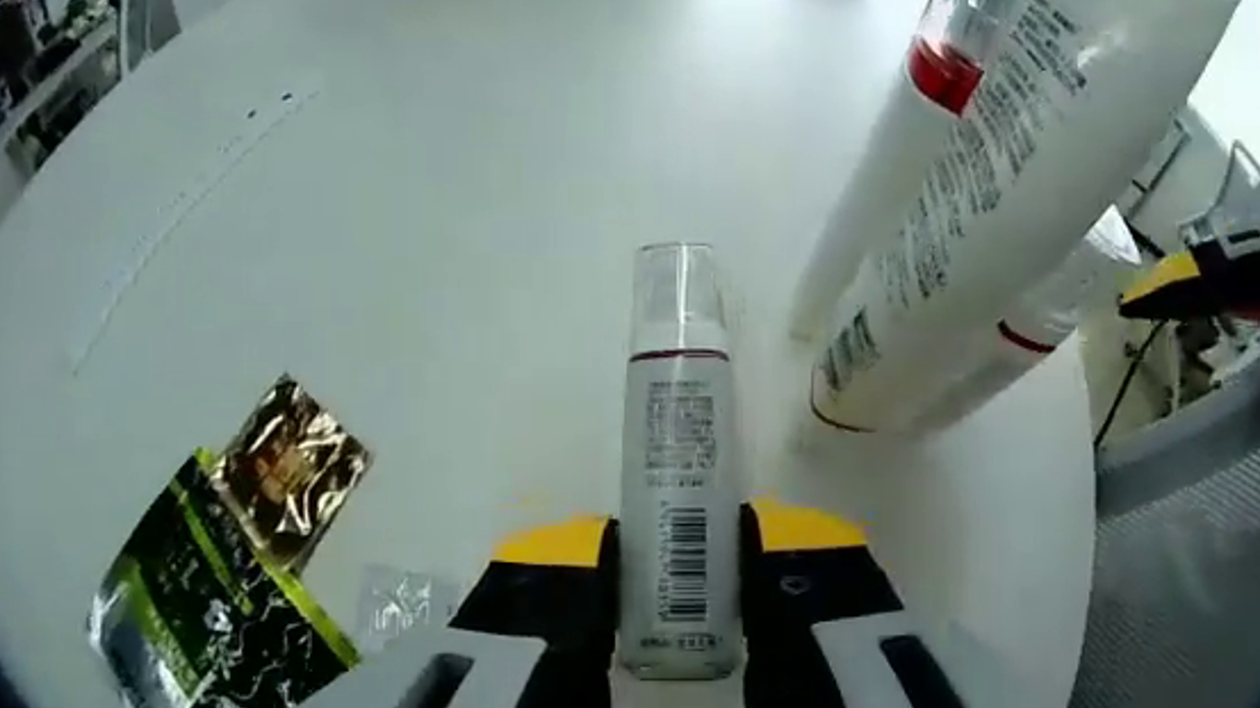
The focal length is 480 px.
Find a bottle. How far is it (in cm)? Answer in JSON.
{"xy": [677, 449], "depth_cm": 10.9}
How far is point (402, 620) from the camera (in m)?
0.116
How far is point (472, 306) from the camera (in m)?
0.193
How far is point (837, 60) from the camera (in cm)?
38.7
